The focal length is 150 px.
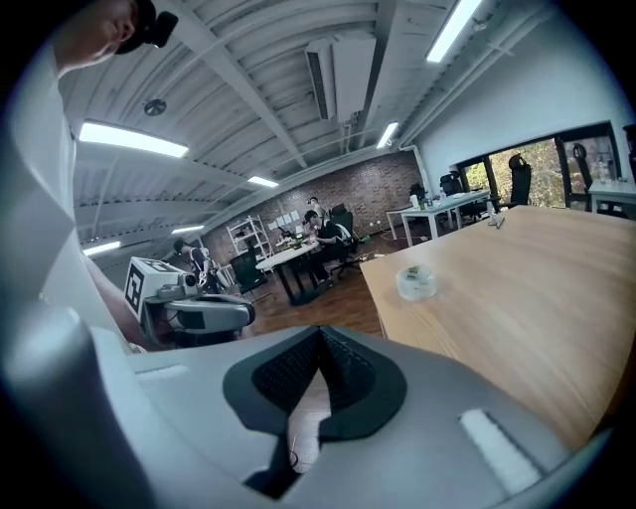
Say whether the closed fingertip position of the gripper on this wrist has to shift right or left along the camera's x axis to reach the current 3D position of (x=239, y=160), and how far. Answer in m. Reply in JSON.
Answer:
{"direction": "left", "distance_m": 1.741}

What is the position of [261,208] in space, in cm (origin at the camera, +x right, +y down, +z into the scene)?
(-192.9, -151.6, 471.1)

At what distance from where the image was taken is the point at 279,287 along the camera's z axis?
309.0 cm

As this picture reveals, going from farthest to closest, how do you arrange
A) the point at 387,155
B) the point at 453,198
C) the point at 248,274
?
the point at 387,155 → the point at 248,274 → the point at 453,198

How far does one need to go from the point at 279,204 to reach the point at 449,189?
4709mm

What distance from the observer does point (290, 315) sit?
6.171 feet

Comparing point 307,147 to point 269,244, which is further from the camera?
point 269,244

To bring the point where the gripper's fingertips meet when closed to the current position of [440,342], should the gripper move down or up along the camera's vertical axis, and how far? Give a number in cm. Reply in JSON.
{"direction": "down", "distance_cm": 10.7}

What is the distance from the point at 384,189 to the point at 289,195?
2952mm

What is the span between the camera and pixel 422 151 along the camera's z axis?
3.346 metres

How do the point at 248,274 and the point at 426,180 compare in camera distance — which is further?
the point at 426,180

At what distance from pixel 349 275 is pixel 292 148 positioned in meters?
2.754

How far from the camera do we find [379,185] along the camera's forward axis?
4.199m

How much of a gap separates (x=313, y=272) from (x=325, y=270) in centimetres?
18.8

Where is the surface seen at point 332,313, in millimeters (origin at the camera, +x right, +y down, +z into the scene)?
(142, 677, 1629)

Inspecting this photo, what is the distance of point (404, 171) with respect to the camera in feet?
13.094

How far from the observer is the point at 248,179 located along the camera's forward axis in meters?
2.738

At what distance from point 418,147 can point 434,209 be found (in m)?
3.658

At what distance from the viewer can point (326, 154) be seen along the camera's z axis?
3913mm

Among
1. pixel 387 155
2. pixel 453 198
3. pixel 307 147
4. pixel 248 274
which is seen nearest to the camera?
pixel 453 198

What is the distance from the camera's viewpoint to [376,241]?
381.0cm

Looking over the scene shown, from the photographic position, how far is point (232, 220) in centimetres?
488.1

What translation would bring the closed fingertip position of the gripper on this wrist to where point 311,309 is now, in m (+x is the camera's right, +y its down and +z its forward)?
(-0.099, 0.663, 1.751)

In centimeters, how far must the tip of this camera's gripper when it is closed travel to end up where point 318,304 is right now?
190.7

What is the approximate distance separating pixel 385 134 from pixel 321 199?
8.201 ft

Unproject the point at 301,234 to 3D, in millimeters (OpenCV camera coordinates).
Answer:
(-458, -494, 3736)
